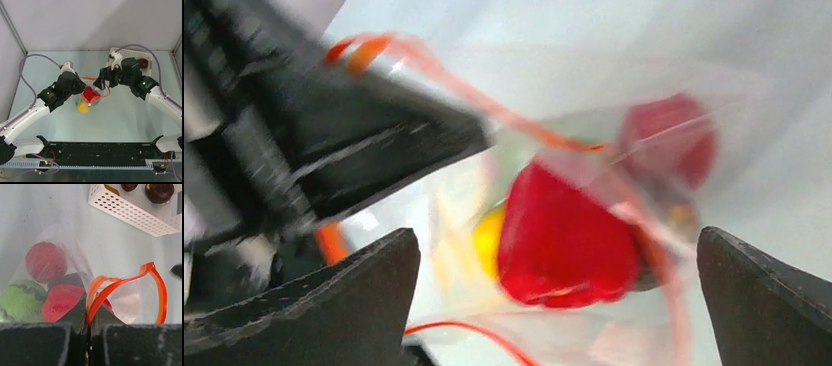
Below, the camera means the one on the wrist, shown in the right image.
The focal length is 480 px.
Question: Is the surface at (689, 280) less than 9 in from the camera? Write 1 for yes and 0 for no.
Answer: 0

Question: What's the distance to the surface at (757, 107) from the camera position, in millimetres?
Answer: 362 mm

